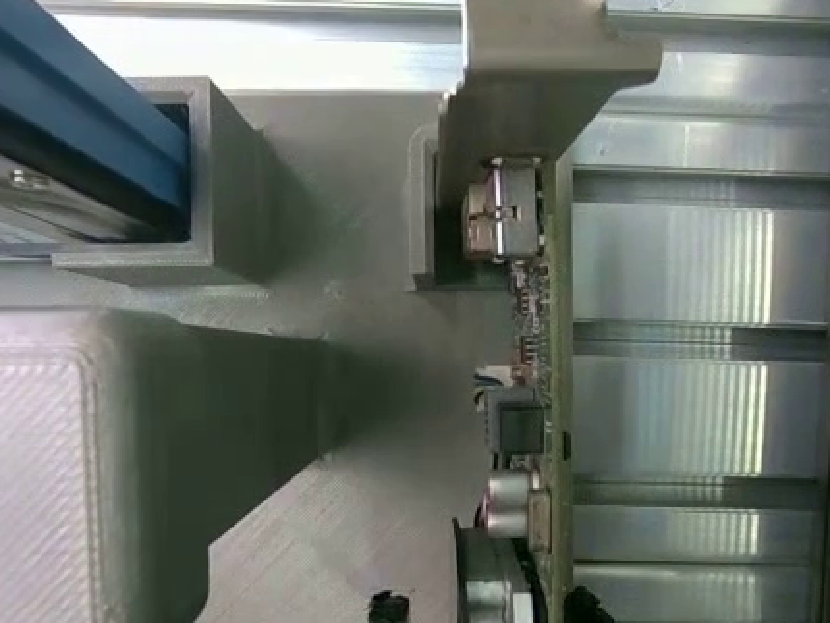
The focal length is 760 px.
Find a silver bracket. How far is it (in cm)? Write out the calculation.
Pixel: (545, 60)
Edge pixels: (466, 70), (655, 77)
Size in pixels = √((655 − 466)² + (77 − 70)²) = 189 px
True size ≈ 1.9 cm
Depth = focal length × true size ÷ size in pixels = 760 × 1.9 ÷ 189 = 7.6 cm
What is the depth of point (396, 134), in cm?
19.2
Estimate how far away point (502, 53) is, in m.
0.072
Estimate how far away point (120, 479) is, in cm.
5.5
